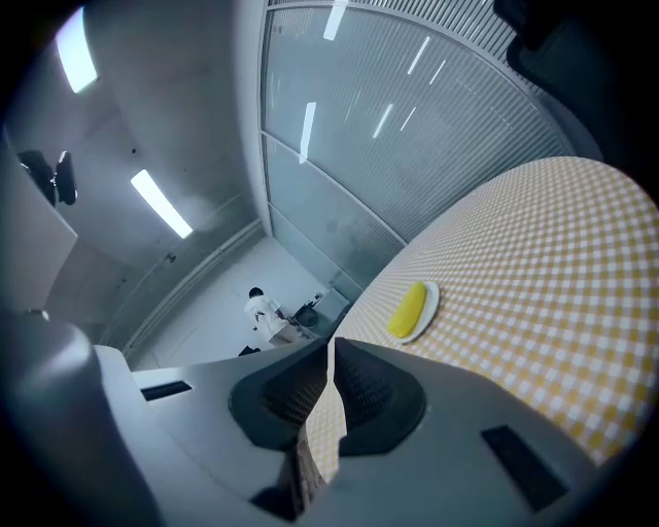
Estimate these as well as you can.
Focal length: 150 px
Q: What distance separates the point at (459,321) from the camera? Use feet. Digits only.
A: 0.7
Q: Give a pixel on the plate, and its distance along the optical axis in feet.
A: (429,306), 1.0 ft
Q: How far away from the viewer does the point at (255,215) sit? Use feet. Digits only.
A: 9.4
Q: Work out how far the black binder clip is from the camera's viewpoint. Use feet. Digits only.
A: Can't see any black binder clip.
